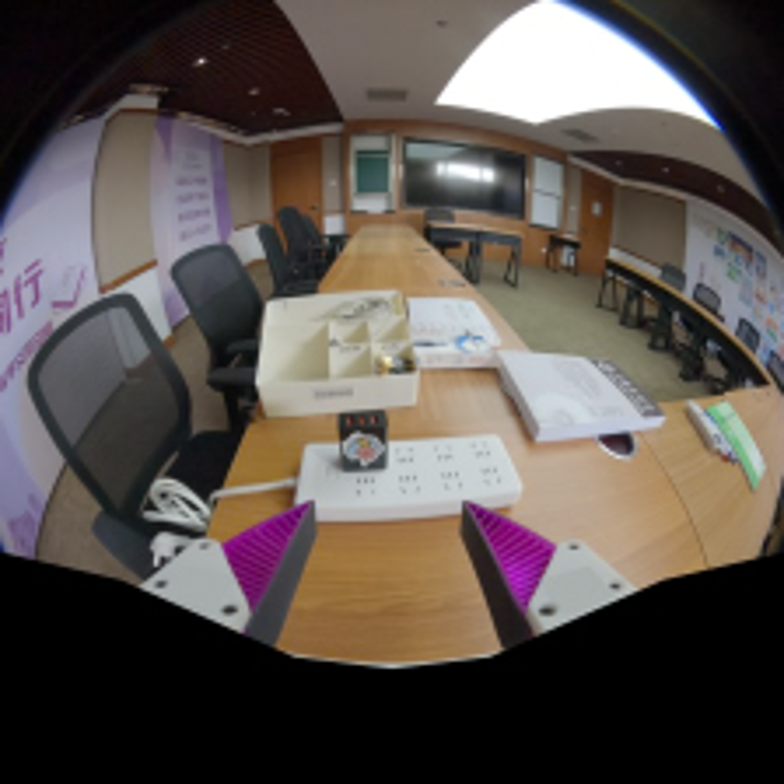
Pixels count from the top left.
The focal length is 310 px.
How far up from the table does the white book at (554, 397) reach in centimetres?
3.0 cm
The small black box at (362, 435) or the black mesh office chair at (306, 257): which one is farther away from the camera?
the black mesh office chair
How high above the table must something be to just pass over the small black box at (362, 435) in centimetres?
8.4 cm
